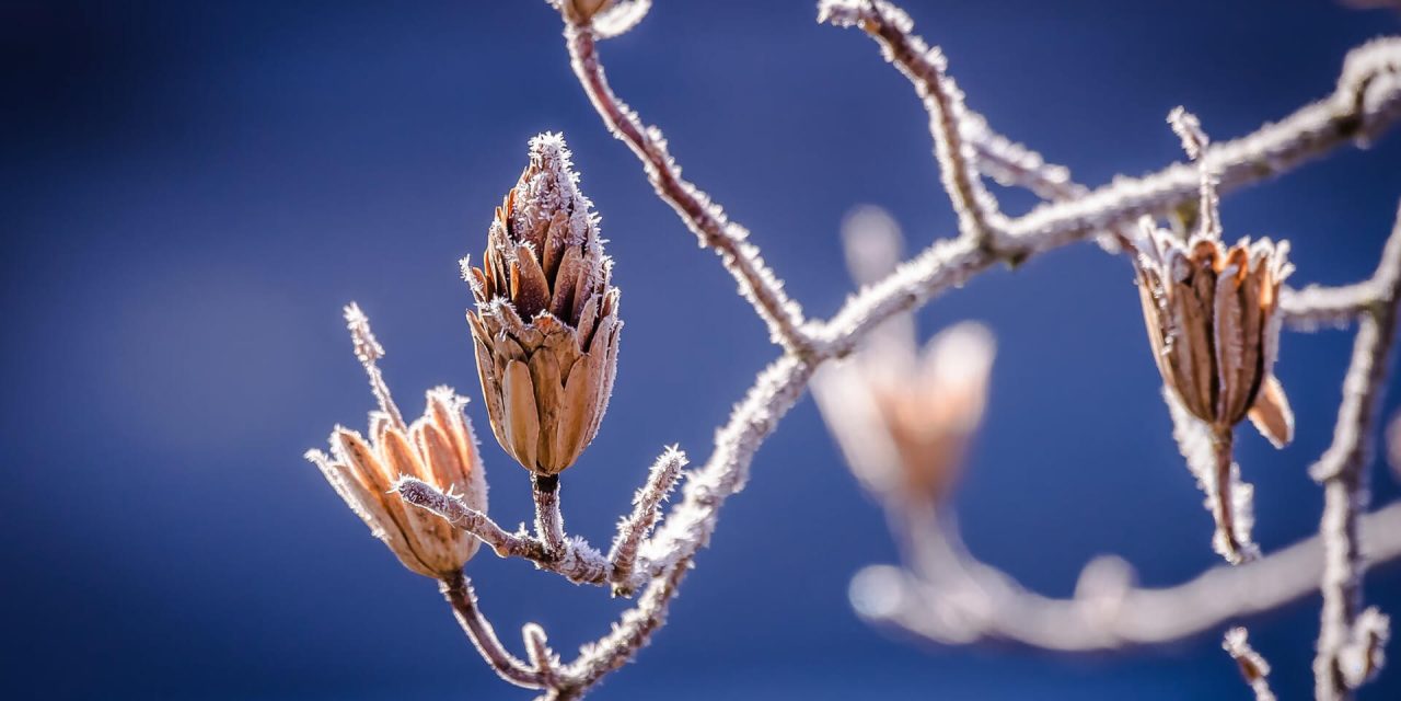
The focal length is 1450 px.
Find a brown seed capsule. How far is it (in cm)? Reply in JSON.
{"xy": [544, 315], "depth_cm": 21.7}
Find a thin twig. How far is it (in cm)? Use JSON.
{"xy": [508, 541], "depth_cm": 22.8}
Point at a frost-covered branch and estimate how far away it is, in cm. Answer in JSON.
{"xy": [691, 199], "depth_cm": 27.5}
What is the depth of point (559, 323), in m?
0.219
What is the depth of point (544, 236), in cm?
21.5
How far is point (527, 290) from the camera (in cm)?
21.8
